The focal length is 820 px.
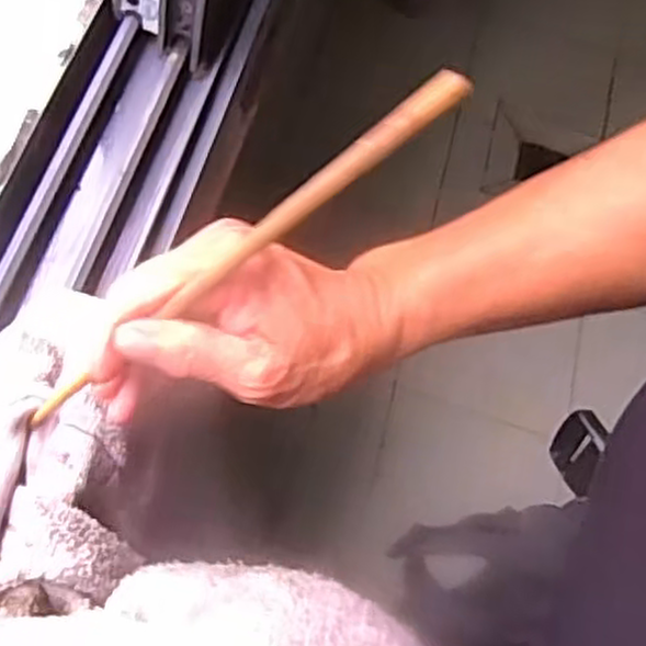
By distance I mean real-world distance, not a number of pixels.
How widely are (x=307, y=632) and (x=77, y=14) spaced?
1.297ft

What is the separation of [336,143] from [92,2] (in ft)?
4.272

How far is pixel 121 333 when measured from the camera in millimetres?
306

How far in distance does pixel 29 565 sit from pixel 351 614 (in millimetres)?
182

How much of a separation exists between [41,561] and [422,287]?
189mm

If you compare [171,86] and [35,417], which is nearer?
[35,417]

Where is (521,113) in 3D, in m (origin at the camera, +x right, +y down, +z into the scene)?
(0.409, -0.432, 1.717)

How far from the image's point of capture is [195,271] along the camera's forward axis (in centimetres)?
30.1

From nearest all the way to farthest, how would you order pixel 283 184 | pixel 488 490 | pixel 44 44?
pixel 44 44
pixel 488 490
pixel 283 184

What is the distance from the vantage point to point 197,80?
46.7 cm

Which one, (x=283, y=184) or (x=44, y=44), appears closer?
(x=44, y=44)

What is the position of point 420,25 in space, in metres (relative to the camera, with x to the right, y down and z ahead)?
(0.206, -0.631, 1.760)

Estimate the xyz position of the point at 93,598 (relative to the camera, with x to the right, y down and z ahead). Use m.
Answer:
(-0.097, 0.116, 0.337)

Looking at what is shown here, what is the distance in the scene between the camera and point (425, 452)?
2.305 ft

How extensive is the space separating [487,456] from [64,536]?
0.443 meters

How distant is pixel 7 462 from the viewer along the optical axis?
33.5cm

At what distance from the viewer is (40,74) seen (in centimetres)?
43.7

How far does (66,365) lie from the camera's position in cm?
36.8

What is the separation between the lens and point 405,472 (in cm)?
69.4

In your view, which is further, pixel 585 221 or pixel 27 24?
pixel 27 24

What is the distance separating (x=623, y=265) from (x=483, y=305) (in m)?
0.057

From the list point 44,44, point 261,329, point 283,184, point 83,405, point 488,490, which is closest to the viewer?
point 261,329

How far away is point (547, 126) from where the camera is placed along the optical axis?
5.688ft
